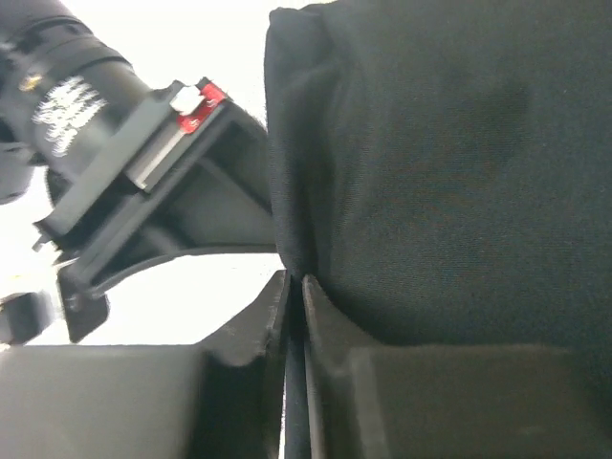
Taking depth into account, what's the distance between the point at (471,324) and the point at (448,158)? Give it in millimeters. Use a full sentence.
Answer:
The point at (471,324) and the point at (448,158) sit about 65 millimeters from each other.
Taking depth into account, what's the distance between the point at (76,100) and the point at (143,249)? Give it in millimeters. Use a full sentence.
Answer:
The point at (76,100) and the point at (143,249) sit about 64 millimeters from each other.
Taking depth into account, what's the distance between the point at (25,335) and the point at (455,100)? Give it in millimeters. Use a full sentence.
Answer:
The point at (25,335) and the point at (455,100) sit about 221 millimeters from each other.
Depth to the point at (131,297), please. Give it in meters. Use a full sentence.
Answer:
Along the camera's viewing axis, the point at (131,297) is 0.377 meters out.
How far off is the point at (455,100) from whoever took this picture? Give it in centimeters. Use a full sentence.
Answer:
Relative to the camera, the point at (455,100) sits at a depth of 15.2 centimeters.
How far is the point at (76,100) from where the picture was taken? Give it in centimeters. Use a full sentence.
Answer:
In camera coordinates, the point at (76,100) has a depth of 14.6 centimeters.
